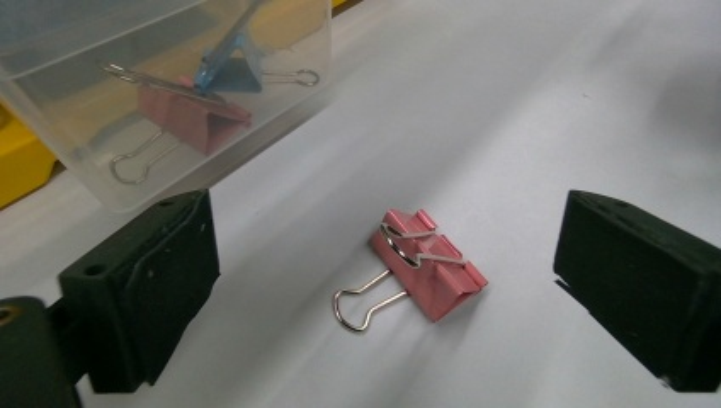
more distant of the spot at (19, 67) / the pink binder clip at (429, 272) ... the pink binder clip at (429, 272)
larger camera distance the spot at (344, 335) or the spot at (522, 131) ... the spot at (522, 131)
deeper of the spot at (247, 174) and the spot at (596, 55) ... the spot at (596, 55)
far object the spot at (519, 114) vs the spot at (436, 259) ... the spot at (519, 114)
